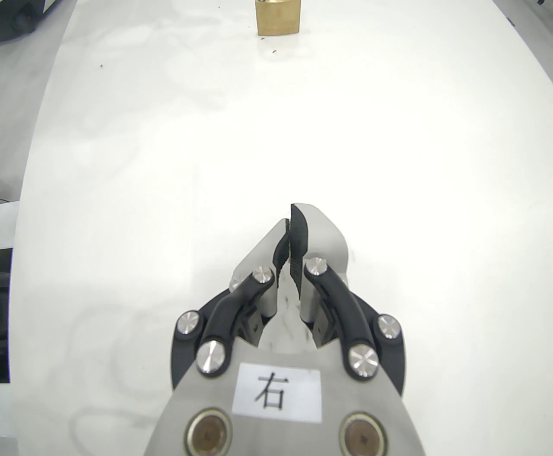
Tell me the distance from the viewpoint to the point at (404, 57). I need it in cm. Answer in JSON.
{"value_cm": 20.6}

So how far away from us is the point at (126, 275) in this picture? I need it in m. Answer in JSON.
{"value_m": 0.150}

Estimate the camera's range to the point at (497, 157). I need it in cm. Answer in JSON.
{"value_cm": 17.5}

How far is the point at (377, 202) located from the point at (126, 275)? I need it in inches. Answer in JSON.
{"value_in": 8.0}

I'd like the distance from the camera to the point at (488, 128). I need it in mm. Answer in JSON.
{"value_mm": 183}

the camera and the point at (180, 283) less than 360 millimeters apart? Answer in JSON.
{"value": true}

